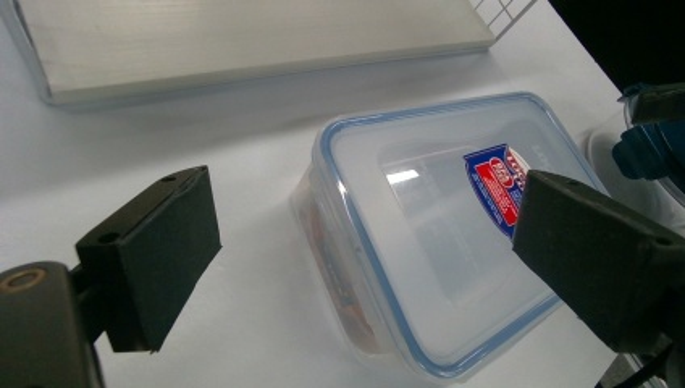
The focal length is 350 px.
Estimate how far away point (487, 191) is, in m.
0.184
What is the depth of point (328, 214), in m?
0.153
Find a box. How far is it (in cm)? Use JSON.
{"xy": [107, 49], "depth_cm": 19.2}
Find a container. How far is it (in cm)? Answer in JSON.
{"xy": [407, 194], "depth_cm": 16.3}
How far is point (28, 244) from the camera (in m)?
0.154
